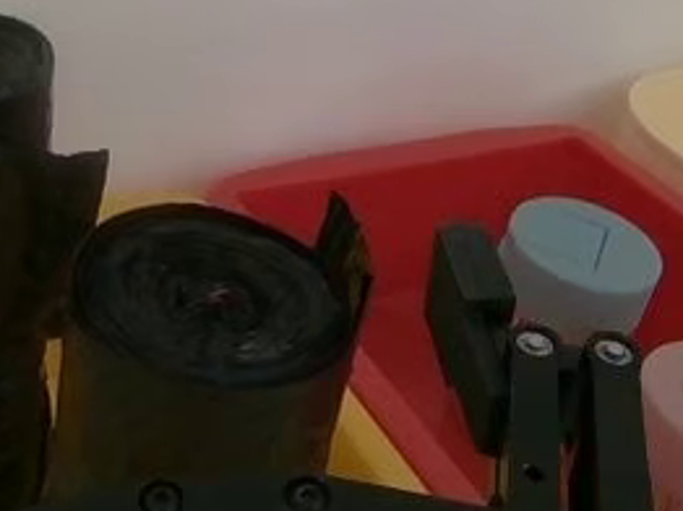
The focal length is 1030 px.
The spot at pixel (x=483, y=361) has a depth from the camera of 16.0cm.
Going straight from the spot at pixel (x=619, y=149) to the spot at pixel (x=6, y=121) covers 32.4cm.
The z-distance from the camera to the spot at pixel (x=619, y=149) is 47.6cm.
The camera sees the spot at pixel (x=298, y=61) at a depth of 38.6cm.
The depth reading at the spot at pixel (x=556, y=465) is 14.7cm.
